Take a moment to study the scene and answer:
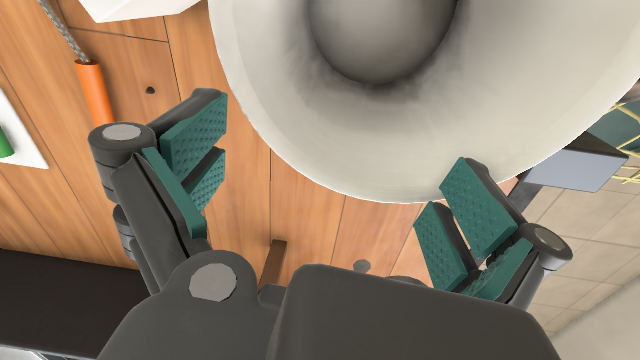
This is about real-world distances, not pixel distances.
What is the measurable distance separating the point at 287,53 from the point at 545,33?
15.9 centimetres

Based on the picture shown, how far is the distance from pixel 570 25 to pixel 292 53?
6.60 inches

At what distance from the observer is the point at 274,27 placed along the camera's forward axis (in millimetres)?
166

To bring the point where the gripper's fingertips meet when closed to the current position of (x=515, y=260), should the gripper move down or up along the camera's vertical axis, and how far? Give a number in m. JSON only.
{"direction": "down", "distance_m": 0.030}

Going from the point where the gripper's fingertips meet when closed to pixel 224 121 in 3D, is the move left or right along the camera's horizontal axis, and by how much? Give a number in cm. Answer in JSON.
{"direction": "left", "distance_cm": 5.2}

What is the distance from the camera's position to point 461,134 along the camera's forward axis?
0.575ft

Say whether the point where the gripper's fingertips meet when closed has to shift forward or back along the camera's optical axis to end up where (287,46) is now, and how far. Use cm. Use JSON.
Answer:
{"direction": "forward", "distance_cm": 5.9}

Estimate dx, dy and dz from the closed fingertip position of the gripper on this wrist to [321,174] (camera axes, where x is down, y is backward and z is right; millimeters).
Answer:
(3, -22, -6)

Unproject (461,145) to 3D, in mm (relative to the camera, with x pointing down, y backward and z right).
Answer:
(-23, -169, 93)

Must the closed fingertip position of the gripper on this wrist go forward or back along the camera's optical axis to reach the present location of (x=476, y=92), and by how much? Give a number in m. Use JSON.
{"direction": "forward", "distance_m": 0.057}

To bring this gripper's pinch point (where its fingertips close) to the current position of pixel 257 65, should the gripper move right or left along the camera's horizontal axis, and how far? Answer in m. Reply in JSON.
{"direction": "left", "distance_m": 0.042}

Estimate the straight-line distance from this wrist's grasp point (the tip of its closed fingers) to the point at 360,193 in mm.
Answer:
34

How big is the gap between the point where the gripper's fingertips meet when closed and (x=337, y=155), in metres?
0.04

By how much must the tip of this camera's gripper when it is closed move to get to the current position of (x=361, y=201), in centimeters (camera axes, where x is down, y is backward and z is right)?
(4.3, -31.0, 6.4)

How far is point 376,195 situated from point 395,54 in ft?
0.72

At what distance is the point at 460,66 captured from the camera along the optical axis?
0.760 feet

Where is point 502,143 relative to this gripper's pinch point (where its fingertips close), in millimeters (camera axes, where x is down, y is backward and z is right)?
(-15, -15, 99)

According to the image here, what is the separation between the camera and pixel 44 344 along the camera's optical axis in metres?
0.50

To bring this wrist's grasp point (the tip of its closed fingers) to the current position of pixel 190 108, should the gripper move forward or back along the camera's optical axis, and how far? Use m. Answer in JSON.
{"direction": "back", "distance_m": 0.041}

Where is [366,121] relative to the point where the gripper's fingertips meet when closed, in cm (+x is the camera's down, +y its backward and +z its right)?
(-4.6, -9.5, 3.4)
